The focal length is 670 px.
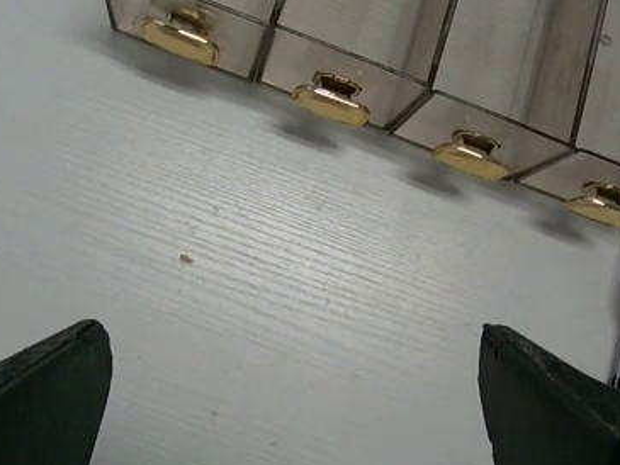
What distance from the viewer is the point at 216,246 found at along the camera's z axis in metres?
0.35

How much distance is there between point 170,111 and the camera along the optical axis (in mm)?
355

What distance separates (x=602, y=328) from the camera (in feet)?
1.26

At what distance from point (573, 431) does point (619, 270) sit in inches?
13.29

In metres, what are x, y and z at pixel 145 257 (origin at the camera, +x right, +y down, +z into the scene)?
(-0.084, 0.013, 0.339)

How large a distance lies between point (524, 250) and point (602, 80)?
4.83 inches

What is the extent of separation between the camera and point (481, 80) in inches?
15.58

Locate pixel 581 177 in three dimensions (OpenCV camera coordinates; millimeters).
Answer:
(144, -29, 352)

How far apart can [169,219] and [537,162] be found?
0.635 feet

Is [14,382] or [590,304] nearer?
[14,382]

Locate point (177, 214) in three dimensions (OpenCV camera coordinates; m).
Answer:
(-0.068, -0.009, 0.346)

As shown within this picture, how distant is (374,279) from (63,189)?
0.550ft

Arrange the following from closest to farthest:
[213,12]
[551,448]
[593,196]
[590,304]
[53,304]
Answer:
[551,448]
[213,12]
[53,304]
[593,196]
[590,304]

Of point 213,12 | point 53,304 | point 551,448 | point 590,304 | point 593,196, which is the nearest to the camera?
point 551,448

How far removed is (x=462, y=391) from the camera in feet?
1.19

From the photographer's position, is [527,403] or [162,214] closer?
[527,403]

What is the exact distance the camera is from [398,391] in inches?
13.94

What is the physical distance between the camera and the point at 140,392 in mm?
327

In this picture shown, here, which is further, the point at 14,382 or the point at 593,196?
the point at 593,196

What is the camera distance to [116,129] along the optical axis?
34.7 cm

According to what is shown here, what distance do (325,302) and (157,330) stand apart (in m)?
0.09

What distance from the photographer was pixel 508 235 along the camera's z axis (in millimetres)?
383

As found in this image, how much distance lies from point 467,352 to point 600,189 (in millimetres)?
113
